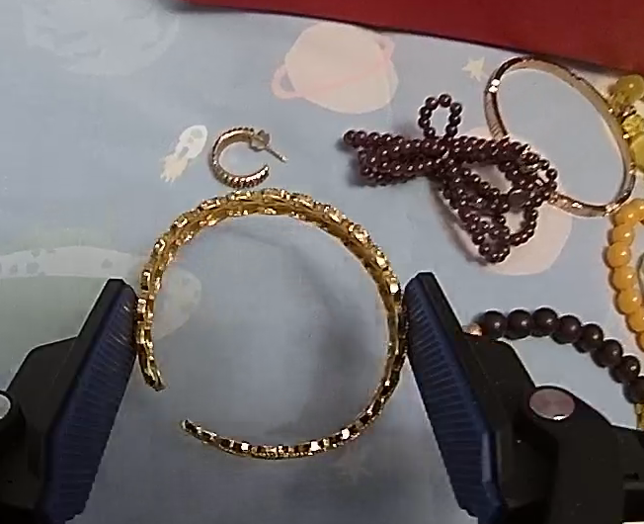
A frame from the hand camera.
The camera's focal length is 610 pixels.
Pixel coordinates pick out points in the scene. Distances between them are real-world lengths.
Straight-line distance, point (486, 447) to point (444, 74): 143 millimetres.
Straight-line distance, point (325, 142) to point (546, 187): 69 millimetres.
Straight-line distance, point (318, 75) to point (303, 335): 80 millimetres.
